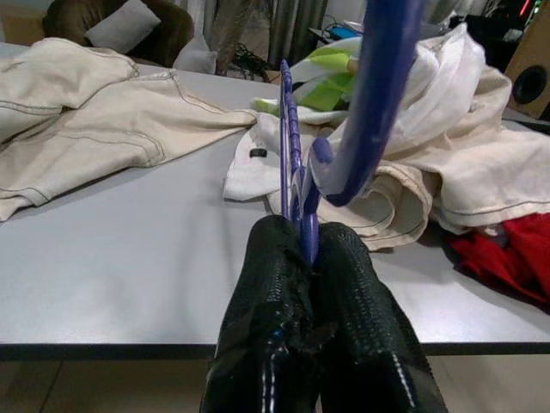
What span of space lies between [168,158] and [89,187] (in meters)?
0.10

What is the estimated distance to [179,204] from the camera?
13.41 inches

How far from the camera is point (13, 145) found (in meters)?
0.35

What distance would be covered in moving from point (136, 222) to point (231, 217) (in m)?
0.09

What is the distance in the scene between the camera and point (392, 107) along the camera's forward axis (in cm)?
6.1

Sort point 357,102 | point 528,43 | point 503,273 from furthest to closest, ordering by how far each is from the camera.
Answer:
point 528,43 > point 503,273 > point 357,102

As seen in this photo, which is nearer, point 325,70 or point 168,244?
point 168,244

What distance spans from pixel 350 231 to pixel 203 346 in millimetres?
173

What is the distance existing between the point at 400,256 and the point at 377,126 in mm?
300

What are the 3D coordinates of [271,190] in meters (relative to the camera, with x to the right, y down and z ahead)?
(-0.004, -0.015, 0.361)

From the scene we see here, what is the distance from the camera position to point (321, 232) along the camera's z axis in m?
0.09

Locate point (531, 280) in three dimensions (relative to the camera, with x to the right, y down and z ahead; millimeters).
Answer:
(230, 66, 311)

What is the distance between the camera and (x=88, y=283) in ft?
0.80

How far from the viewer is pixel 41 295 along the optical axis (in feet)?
0.75

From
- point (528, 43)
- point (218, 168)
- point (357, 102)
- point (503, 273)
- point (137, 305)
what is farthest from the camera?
point (528, 43)

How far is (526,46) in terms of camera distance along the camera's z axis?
3.441 feet

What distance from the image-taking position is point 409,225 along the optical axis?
33.0 cm

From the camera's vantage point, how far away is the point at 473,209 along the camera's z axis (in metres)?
0.32

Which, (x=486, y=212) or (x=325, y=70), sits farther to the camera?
(x=325, y=70)

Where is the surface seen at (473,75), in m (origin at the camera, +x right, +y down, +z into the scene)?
(0.217, -0.142, 0.378)

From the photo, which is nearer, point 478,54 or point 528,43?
point 478,54

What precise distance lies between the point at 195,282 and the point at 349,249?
205 millimetres

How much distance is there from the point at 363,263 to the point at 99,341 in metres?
0.20
